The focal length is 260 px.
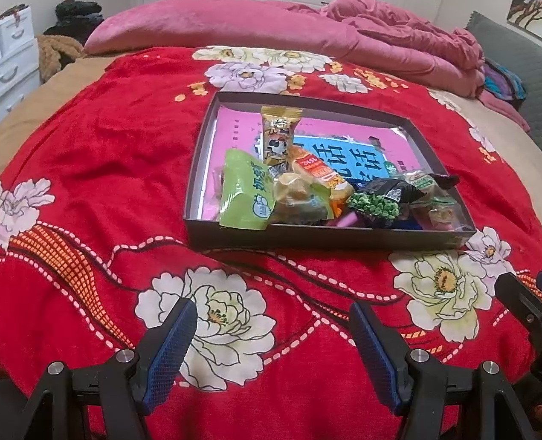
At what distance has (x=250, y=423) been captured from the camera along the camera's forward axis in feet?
0.439

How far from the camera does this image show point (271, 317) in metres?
0.185

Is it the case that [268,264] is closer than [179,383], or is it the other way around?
[179,383]

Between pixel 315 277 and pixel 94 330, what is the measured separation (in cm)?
18.1

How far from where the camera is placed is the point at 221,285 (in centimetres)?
19.3

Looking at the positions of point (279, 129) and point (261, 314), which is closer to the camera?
point (261, 314)

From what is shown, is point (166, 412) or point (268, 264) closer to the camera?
point (166, 412)

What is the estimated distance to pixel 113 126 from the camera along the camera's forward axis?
29.1 centimetres

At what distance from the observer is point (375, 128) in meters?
0.370

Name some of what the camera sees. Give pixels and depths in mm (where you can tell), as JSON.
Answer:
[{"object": "orange packet", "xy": [319, 171]}, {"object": "green packet", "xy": [244, 191], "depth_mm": 185}, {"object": "shallow dark box", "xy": [323, 237], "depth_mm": 214}, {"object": "blanket", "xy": [89, 180], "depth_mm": 250}, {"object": "dark pea packet", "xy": [383, 197], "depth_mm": 207}]

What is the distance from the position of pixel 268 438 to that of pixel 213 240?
156 millimetres

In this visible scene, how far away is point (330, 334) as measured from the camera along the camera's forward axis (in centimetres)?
18.1

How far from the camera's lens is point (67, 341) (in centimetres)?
14.1

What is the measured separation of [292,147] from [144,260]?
0.553 ft

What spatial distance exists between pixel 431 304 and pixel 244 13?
776mm

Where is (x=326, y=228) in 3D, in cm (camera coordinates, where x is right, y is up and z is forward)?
(4.4, -0.7, 20.6)

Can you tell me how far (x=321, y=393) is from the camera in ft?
0.497

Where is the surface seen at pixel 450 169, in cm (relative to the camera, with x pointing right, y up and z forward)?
(27.4, 8.2, 33.0)
